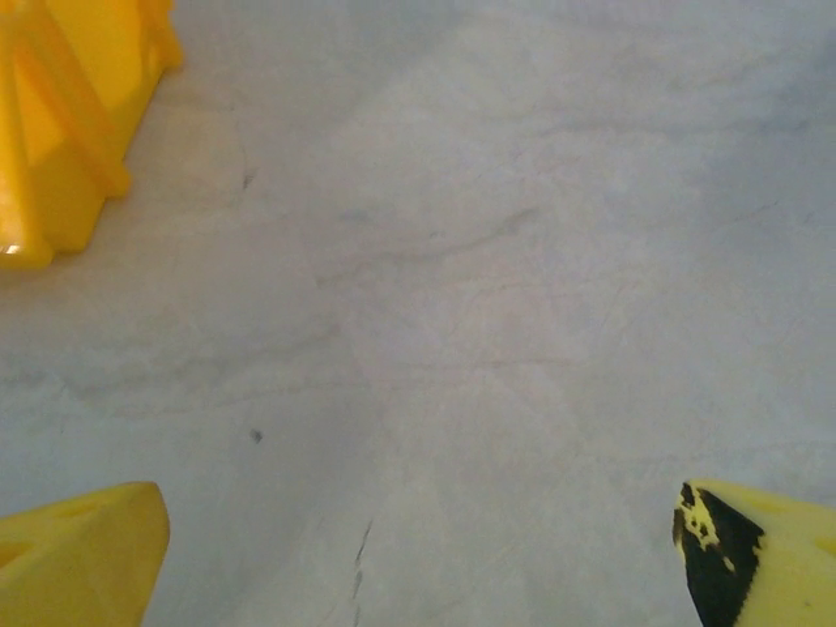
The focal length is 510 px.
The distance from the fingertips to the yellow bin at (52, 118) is 0.181 meters.
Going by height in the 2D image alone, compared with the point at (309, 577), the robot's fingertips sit higher.
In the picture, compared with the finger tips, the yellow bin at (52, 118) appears higher.
